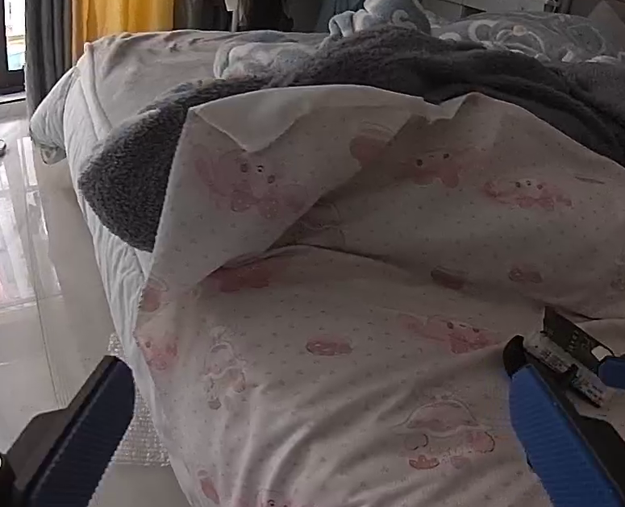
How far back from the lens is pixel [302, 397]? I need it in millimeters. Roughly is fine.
292 millimetres
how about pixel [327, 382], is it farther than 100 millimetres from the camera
yes
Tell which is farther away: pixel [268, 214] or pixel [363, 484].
pixel [268, 214]
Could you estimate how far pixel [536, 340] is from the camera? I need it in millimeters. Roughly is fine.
300 millimetres
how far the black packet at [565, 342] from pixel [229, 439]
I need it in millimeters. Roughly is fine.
237 millimetres
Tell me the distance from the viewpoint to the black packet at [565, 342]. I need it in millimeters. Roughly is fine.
302 millimetres
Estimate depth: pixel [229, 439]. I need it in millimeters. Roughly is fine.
318 millimetres
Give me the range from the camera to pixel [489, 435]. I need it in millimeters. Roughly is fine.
259 millimetres
